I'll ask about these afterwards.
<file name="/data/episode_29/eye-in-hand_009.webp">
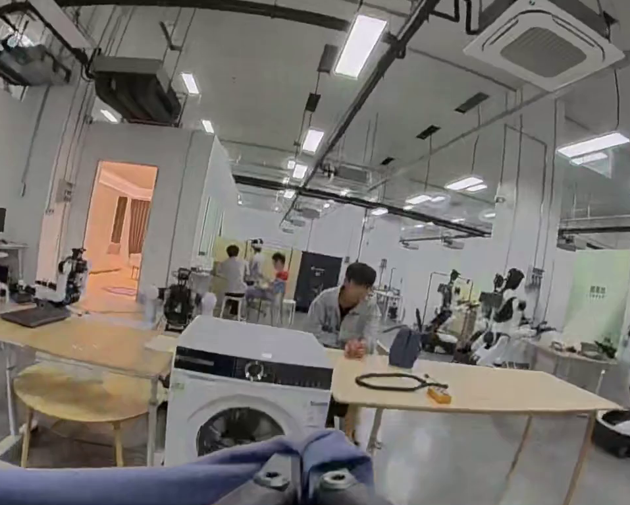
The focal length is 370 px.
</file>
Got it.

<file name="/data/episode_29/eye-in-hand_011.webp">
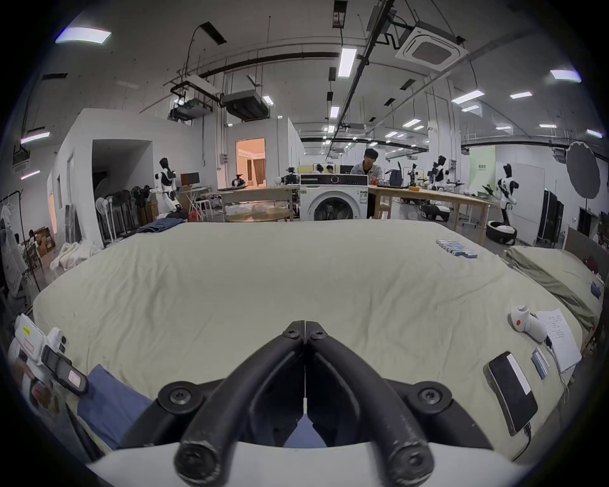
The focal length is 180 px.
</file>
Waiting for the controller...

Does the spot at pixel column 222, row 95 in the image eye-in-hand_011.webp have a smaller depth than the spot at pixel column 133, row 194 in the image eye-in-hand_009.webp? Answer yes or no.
Yes.

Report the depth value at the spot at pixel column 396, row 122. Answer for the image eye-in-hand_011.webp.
Roughly 6.44 meters.

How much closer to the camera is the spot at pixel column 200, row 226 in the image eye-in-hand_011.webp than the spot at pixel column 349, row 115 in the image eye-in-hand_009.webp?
4.97 meters.

